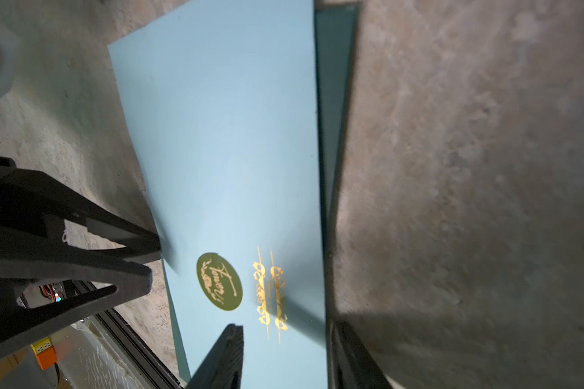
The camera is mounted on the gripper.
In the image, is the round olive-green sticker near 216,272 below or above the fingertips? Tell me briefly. In the image, the round olive-green sticker near 216,272 is above the fingertips.
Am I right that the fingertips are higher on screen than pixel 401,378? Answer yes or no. Yes.
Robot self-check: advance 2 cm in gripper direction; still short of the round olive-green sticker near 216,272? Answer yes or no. yes
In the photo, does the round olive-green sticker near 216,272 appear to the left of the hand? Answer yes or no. yes
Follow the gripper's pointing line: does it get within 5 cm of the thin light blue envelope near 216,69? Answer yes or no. no
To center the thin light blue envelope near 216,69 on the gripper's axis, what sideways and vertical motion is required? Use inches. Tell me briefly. Move the gripper 1.1 in left and 3.6 in up.
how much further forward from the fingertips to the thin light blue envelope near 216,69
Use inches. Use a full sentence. Only counting the approach direction, the thin light blue envelope near 216,69 is forward of the fingertip plane by 1.5 in.
